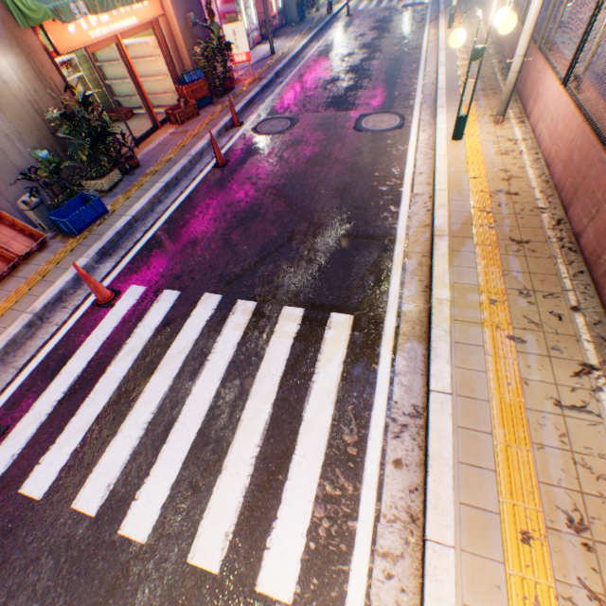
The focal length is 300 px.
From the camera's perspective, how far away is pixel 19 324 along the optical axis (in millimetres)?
4992

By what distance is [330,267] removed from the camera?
5184mm

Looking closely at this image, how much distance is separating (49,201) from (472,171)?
9335 millimetres

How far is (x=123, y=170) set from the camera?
8.01m

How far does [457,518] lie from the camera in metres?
2.68

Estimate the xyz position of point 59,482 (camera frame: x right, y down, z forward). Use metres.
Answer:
(-2.84, 2.09, 3.52)

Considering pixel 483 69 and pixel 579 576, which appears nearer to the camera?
pixel 579 576

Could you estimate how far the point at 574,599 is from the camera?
2.29m

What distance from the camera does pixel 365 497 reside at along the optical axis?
3045mm

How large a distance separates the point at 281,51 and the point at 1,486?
18420 millimetres

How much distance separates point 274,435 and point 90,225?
6210 millimetres

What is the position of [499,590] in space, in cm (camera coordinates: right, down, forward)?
(154, 225, 237)

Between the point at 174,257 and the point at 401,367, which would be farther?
the point at 174,257

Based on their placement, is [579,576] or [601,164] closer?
[579,576]

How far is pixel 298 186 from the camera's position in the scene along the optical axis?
7.01 metres

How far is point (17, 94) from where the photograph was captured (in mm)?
6227

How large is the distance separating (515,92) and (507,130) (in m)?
2.26

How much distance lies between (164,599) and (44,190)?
26.8ft

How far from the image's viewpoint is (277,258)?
18.0ft

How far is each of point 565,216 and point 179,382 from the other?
6433 mm

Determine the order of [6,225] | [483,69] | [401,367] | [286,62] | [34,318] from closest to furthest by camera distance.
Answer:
[401,367] → [34,318] → [6,225] → [483,69] → [286,62]

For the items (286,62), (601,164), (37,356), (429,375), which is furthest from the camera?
(286,62)

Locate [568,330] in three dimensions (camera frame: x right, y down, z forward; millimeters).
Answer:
(3210, 338, 3662)
